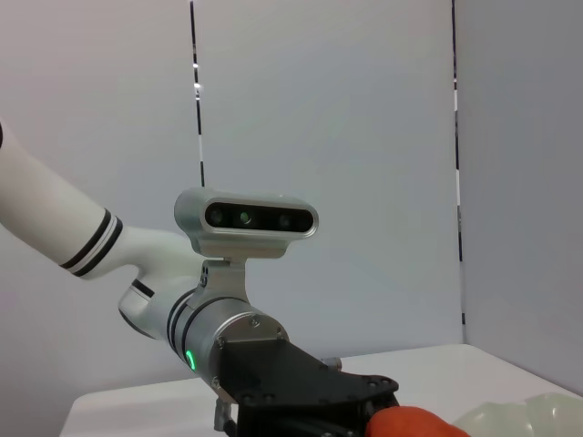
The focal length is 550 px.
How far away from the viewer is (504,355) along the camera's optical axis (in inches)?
31.96

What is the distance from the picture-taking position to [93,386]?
0.798 m

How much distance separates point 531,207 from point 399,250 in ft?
0.721

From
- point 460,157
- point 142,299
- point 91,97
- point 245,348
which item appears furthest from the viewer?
point 460,157

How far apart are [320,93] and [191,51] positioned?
0.647 ft

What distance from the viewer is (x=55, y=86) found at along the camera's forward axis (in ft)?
2.513

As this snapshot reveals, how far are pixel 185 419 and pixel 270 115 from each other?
43.8cm

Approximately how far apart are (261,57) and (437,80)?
0.280 meters

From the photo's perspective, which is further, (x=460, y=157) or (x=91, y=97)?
(x=460, y=157)

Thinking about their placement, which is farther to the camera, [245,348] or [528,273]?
[528,273]

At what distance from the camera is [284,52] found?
0.823 meters

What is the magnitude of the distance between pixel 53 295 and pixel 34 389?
0.439 ft

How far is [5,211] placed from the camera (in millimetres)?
423

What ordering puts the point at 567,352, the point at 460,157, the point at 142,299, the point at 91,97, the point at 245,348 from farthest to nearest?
the point at 460,157, the point at 91,97, the point at 567,352, the point at 142,299, the point at 245,348

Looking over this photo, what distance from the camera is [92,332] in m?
0.796

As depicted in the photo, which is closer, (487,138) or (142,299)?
(142,299)

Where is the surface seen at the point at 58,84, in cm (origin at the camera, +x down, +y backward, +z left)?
(-18.7, -76.7, 32.8)

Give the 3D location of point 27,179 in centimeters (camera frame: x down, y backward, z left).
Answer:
(-3.1, -42.6, 20.6)

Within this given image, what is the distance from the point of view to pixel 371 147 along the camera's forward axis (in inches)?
33.88

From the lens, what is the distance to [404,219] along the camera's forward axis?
0.879m

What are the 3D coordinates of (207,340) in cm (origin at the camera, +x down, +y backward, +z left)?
(7.4, -34.0, 5.5)

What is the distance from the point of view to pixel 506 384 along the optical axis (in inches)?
28.18

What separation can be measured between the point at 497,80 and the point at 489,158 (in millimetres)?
110
